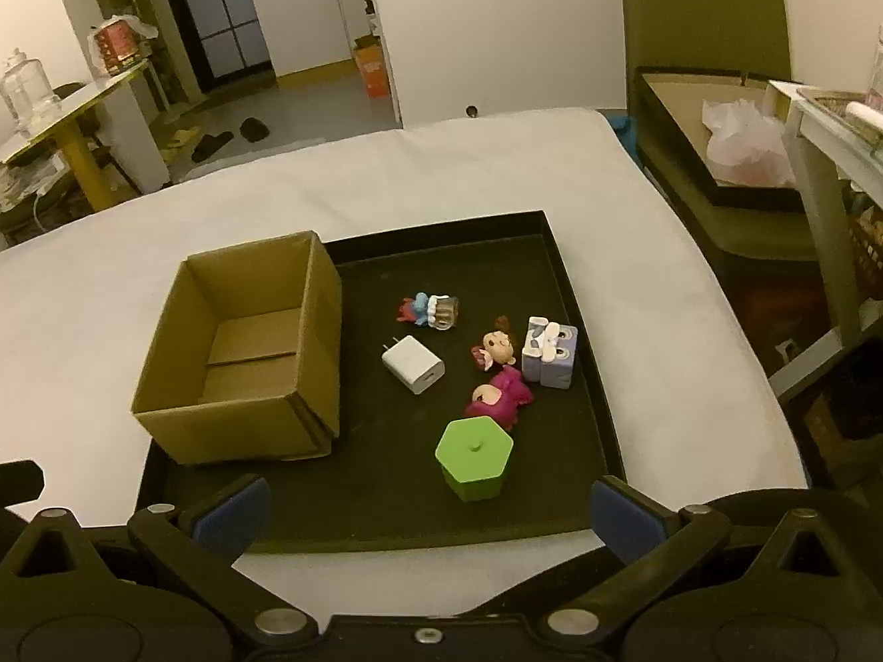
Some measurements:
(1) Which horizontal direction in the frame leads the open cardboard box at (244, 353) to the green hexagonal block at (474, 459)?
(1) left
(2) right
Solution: 2
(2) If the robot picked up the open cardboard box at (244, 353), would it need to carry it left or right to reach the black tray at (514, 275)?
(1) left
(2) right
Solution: 2
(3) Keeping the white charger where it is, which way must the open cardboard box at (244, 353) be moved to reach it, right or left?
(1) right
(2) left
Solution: 1
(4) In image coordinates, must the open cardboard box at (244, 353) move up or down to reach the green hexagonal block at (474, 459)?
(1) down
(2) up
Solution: 1
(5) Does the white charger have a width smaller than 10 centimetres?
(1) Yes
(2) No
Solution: 1
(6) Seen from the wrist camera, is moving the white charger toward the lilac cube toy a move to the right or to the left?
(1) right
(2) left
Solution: 1
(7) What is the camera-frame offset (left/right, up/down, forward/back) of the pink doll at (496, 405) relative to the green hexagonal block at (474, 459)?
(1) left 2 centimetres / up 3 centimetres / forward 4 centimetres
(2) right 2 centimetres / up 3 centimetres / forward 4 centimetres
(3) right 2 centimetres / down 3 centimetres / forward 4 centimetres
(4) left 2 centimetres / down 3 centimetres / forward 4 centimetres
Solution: 2
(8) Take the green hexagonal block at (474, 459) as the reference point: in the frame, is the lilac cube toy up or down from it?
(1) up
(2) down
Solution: 1
